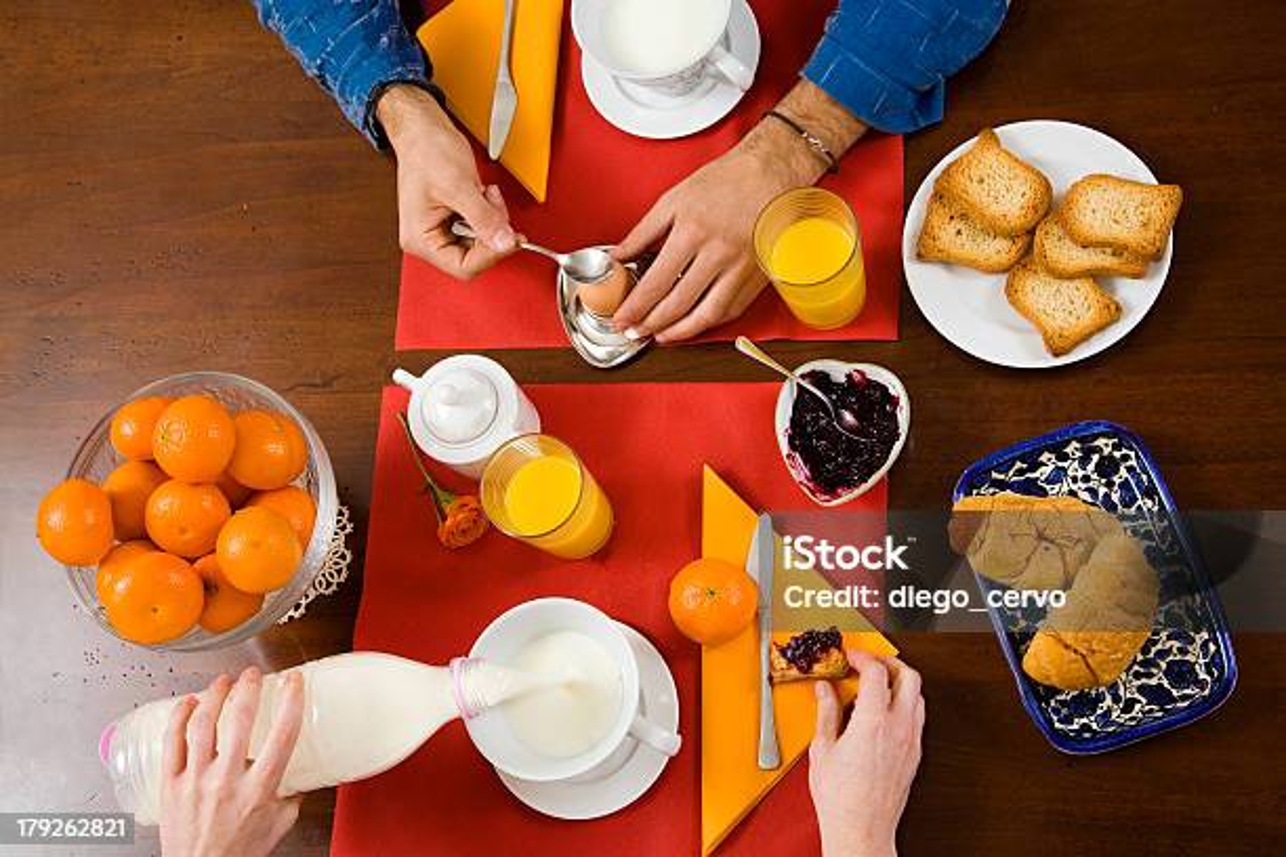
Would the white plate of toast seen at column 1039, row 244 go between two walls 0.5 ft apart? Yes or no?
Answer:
No
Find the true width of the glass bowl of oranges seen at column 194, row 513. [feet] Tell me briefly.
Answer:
Somewhere near 0.7 ft.
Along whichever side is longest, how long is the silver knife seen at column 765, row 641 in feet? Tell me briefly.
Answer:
0.6 ft.
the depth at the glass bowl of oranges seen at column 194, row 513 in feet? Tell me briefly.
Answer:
Roughly 4.6 ft.
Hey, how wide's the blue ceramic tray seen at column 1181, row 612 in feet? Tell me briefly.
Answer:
Just about 0.5 ft.
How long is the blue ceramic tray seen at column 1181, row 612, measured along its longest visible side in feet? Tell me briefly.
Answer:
Around 0.7 ft, longest side.
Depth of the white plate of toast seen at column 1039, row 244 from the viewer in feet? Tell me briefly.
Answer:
Roughly 4.9 ft from the viewpoint.
